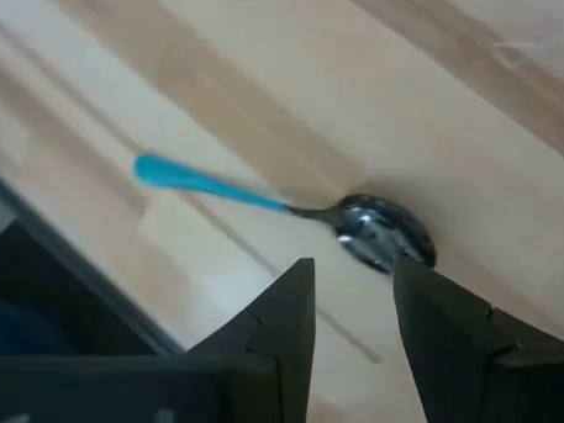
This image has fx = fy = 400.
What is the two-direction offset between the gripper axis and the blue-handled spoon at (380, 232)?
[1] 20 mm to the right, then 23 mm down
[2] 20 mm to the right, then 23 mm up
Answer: [1] 20 mm to the right, then 23 mm down
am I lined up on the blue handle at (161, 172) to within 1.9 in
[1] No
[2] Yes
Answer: [1] No
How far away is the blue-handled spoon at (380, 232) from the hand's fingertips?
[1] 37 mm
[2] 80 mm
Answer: [2] 80 mm
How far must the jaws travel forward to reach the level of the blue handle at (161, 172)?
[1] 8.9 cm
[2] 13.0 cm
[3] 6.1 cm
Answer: [2] 13.0 cm
